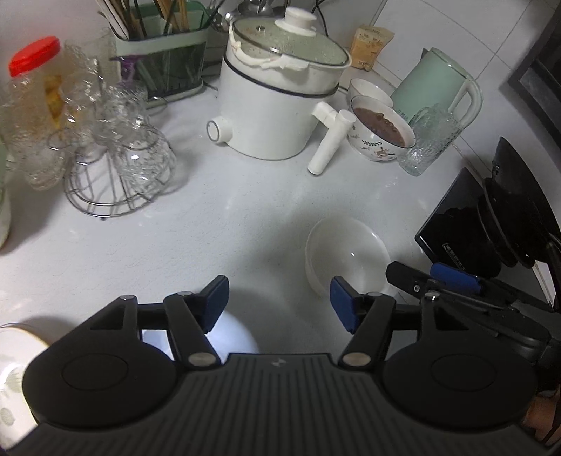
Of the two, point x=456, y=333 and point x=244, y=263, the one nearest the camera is point x=456, y=333.
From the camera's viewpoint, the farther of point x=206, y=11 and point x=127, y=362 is point x=206, y=11.
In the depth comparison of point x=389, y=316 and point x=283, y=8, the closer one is point x=389, y=316.
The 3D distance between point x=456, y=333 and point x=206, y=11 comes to 51.1 centimetres.
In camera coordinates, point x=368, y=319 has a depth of 8.3 centimetres.
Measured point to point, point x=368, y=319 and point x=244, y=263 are 23.4 centimetres apart.
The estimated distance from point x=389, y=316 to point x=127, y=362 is 8.4 centimetres.
